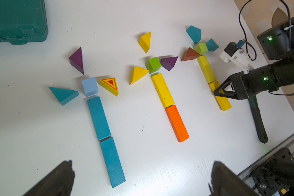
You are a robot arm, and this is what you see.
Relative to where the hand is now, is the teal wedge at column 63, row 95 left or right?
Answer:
Relative to the gripper, the teal wedge at column 63, row 95 is on the left.
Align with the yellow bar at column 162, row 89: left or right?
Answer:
The lateral correction needed for the yellow bar at column 162, row 89 is to the right.
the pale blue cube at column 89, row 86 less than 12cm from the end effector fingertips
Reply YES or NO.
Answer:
NO
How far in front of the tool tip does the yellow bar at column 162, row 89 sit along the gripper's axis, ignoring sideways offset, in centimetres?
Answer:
In the gripper's forward direction, the gap from the tips to the yellow bar at column 162, row 89 measures 28.7cm.
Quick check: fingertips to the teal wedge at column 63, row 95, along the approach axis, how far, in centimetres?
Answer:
The fingertips would come level with the teal wedge at column 63, row 95 after a forward move of 19.7cm.
